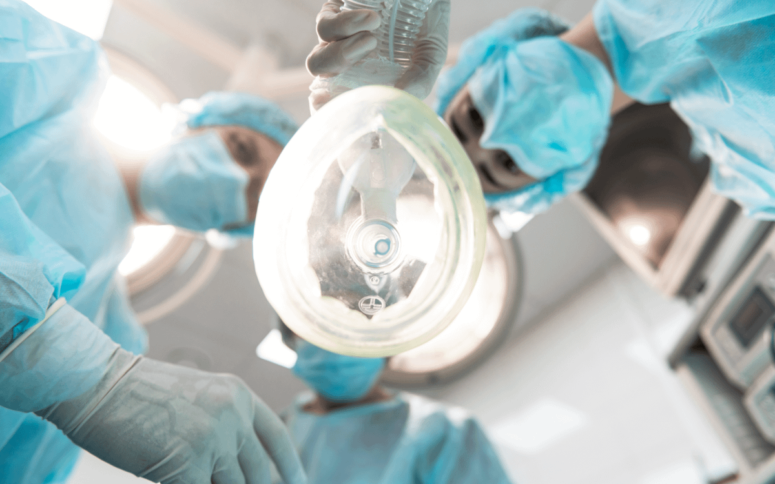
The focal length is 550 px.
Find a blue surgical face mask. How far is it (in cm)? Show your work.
Position in the image: (194, 184)
Edge pixels: (140, 177), (245, 192)
Size in the image = √((245 − 140)² + (192 − 177)²) = 106 px
Physical size ≈ 12.1 cm
Depth = focal length × physical size / size in the image = 550 × 12.1 / 106 = 62.8 cm
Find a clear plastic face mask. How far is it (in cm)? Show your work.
Position in the image: (369, 225)
Edge pixels: (353, 353), (391, 88)
Size in the image = √((391 − 353)² + (353 − 88)²) = 268 px
Physical size ≈ 12.9 cm
Depth = focal length × physical size / size in the image = 550 × 12.9 / 268 = 26.5 cm
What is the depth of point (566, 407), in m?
0.916
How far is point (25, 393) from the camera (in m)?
0.288
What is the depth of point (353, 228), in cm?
26.6
